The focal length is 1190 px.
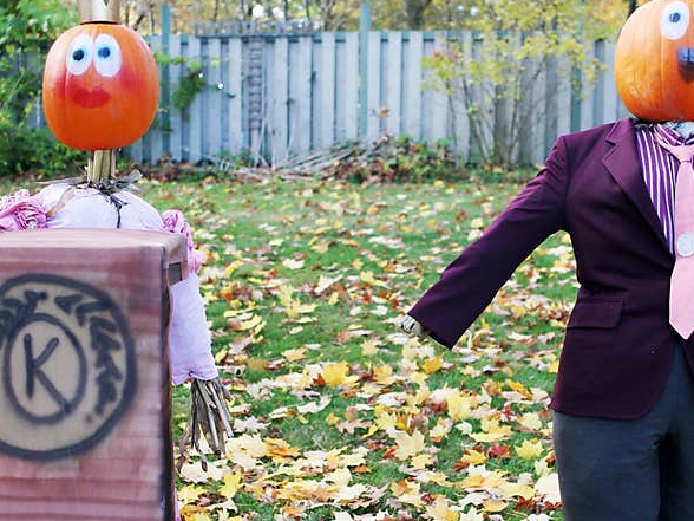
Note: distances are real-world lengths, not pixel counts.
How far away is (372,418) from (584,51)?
8683 mm

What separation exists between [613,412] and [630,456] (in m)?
0.11

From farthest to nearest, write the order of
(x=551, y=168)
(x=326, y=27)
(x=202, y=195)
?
(x=326, y=27), (x=202, y=195), (x=551, y=168)

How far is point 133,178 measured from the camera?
3.59 m

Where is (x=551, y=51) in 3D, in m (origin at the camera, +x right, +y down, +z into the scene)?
(2.25, -2.30, 13.04)

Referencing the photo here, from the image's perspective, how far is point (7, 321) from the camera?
7.93ft

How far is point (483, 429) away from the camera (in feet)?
17.8

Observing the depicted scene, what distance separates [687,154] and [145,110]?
5.06ft

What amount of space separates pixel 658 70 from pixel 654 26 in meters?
0.12

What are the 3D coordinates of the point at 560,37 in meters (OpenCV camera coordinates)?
(2.36, -2.47, 13.15)

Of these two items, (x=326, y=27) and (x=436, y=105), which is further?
(x=326, y=27)

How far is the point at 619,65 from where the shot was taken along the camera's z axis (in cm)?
313

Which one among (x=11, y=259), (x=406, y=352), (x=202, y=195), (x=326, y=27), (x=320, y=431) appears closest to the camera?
(x=11, y=259)

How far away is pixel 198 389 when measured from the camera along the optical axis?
134 inches

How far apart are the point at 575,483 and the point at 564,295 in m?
4.87

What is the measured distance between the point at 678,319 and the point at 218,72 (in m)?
12.5

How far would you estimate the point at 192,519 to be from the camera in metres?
4.48

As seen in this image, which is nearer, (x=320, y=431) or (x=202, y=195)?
(x=320, y=431)

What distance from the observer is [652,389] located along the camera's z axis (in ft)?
9.07

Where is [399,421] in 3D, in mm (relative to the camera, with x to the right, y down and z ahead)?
(247, 754, 5549)

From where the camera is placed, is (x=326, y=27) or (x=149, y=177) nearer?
(x=149, y=177)

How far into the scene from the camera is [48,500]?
244cm

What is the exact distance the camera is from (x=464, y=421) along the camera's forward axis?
221 inches
